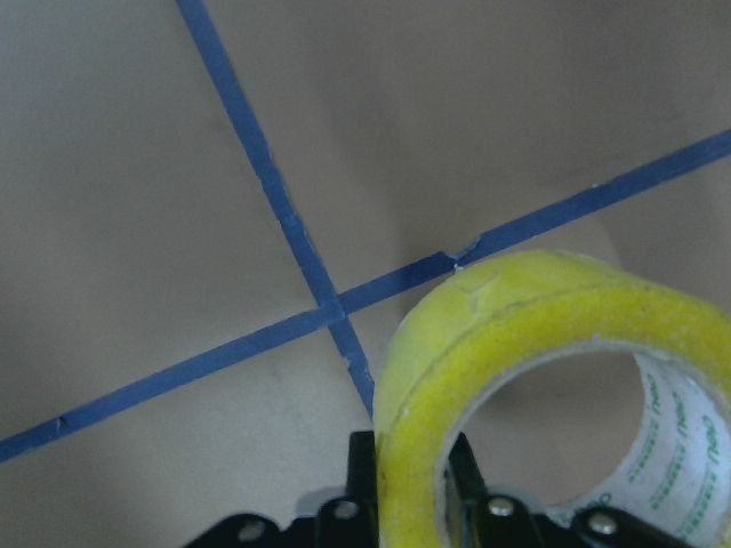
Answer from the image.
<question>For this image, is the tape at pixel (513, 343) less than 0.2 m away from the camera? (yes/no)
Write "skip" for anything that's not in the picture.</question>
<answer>Yes.</answer>
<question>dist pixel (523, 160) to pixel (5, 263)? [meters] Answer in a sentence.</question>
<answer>Pixel (523, 160) and pixel (5, 263) sit about 0.229 m from each other.</answer>
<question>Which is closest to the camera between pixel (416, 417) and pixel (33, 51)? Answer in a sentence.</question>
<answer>Between pixel (416, 417) and pixel (33, 51), the one more in the foreground is pixel (416, 417).</answer>
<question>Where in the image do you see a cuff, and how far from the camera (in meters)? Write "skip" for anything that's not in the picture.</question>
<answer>skip</answer>
